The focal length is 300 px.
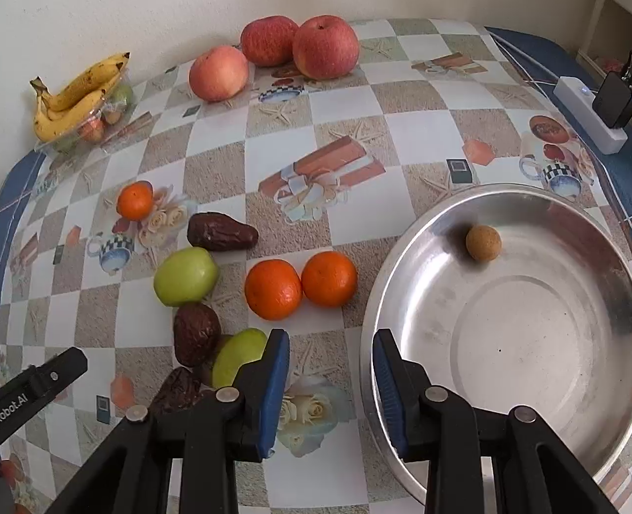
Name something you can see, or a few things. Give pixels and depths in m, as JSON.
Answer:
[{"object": "checked tablecloth", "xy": [354, 129], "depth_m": 0.257}]

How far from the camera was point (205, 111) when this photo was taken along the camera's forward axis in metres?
0.313

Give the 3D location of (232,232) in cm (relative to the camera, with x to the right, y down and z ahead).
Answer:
(-6.2, -1.8, 21.8)

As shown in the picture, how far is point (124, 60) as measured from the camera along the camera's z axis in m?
0.306

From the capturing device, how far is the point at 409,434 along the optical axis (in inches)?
2.47

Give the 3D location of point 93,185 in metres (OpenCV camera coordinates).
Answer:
(-0.285, -0.092, 0.303)

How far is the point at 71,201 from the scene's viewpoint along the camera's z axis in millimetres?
303

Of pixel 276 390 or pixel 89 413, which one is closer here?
pixel 276 390

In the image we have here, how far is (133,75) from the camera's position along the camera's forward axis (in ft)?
1.269

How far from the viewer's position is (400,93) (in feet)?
0.887

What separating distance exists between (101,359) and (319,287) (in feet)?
0.700

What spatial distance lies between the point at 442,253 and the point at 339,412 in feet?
0.420

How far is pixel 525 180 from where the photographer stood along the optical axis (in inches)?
8.54

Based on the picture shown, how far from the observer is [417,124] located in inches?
9.82

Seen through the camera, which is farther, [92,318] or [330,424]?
[92,318]

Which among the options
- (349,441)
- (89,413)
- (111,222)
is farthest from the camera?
(111,222)

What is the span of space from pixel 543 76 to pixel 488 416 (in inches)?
18.13

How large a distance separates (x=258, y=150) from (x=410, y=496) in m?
0.303
